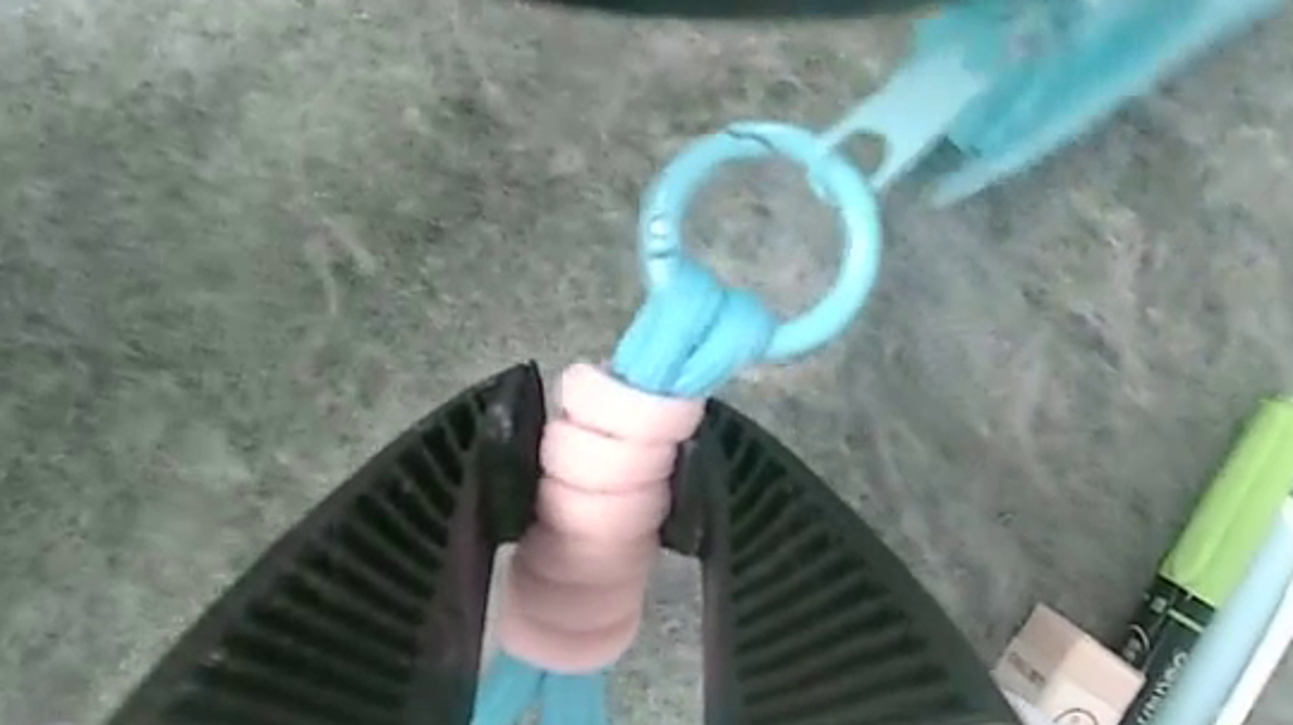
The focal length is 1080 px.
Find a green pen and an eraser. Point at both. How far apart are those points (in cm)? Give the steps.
Green pen: pixel (1227, 520), depth ≈ 19.5 cm
Eraser: pixel (1071, 671), depth ≈ 18.7 cm
Offset in the image plane ≈ 3.9 cm
Depth offset = 19.5 − 18.7 = 0.8 cm
Distance = √(offset in the image plane² + depth offset²) = √(3.9² + 0.8²) = 4.0 cm
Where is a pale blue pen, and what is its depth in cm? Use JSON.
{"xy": [1258, 635], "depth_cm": 19.5}
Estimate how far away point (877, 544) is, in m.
0.10
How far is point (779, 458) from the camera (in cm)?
11.7
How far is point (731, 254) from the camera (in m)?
0.19
